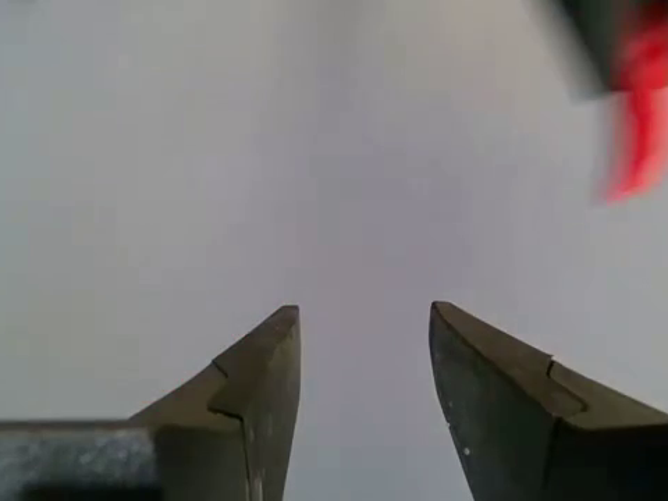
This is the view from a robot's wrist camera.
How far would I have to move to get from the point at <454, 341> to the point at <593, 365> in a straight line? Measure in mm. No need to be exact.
127 mm
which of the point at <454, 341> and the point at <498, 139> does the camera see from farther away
The point at <498, 139>
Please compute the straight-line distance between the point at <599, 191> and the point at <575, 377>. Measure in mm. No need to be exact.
179 mm
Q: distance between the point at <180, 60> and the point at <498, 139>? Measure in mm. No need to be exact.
204 mm
